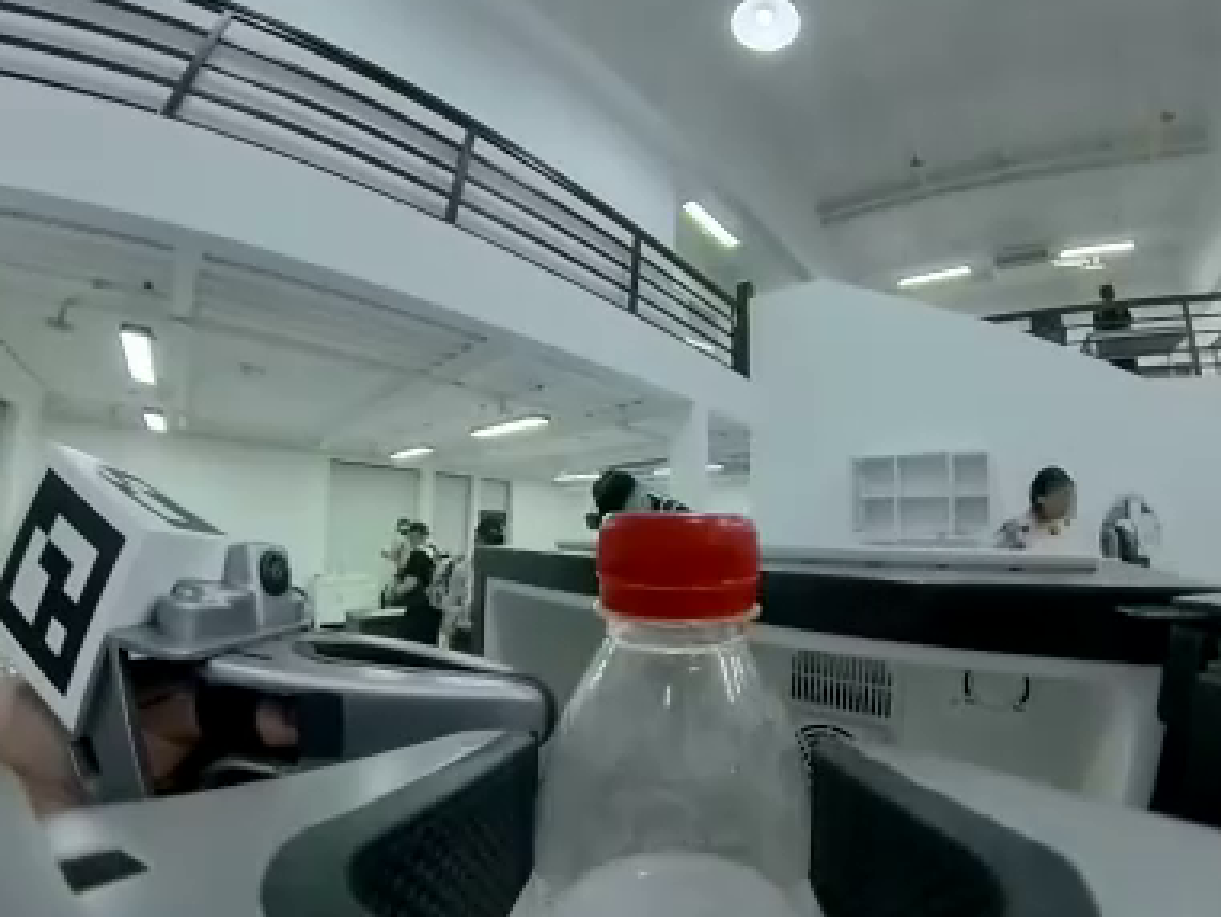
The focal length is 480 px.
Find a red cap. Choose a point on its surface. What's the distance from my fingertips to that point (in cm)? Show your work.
Where the fingertips would meet: pixel (637, 732), depth ≈ 10.7 cm
Red cap: pixel (671, 569), depth ≈ 9.6 cm
Ahead = object depth - fingertip depth = 9.6 - 10.7 = -1.1 cm
Right of the fingertips ≈ 0.8 cm
Down from the fingertips ≈ -4.0 cm
Distance = √(ahead² + right² + down²) = √((-1.1)² + 0.8² + (-4.0)²) = 4.2 cm
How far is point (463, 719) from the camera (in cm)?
14.2
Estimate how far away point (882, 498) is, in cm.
368.7
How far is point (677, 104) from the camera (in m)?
3.958
